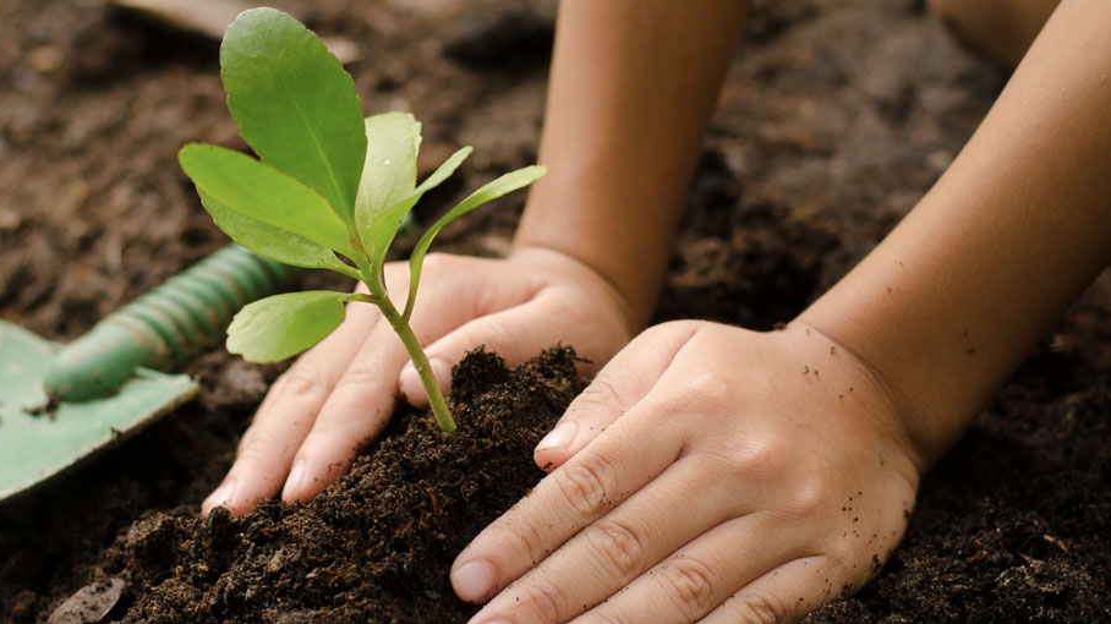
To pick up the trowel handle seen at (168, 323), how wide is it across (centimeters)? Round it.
3 cm wide.

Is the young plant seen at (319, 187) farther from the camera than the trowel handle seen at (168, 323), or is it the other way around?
The trowel handle sits farther back.

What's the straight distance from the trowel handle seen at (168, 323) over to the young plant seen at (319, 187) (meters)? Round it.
It's about 0.17 m.

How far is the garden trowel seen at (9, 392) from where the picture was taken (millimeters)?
Approximately 477 mm.

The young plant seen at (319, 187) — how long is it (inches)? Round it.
Probably 4 in.

